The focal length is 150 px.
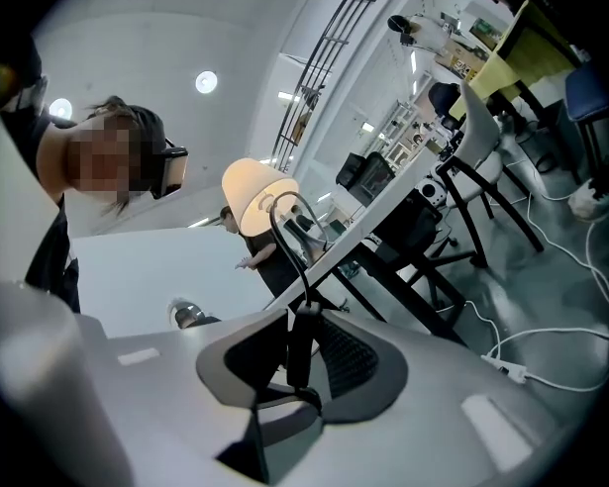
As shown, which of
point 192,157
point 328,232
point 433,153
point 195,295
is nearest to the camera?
point 433,153

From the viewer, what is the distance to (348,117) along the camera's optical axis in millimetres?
2649

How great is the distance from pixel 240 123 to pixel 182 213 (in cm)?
354.7

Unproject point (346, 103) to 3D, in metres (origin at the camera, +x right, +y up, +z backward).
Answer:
(0.817, 2.737, -2.200)

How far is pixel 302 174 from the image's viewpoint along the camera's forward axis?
3.49 m

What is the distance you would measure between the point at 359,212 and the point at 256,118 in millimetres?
4927

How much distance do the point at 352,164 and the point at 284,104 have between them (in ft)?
13.99

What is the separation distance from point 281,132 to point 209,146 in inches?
87.24

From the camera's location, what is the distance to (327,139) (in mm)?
2880

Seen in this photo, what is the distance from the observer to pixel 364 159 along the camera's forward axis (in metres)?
1.03

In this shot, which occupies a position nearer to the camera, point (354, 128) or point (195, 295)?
point (195, 295)

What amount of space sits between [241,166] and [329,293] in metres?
1.88

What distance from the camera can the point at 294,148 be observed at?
3.45m

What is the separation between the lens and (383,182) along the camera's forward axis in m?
1.02

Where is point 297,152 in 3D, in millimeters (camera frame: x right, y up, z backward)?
(-166, 2142, -3196)

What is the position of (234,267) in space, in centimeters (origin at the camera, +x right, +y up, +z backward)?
(-107.4, -37.7, -216.3)

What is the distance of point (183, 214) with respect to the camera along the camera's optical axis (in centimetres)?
437.6

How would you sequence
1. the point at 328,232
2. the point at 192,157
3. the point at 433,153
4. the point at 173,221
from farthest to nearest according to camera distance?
the point at 173,221, the point at 192,157, the point at 328,232, the point at 433,153

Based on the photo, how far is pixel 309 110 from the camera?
2.73 meters

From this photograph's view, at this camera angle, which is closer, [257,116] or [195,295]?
[195,295]

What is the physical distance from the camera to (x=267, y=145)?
4.44 meters

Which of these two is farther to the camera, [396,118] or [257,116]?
[257,116]

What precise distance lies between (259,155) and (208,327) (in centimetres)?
578.4
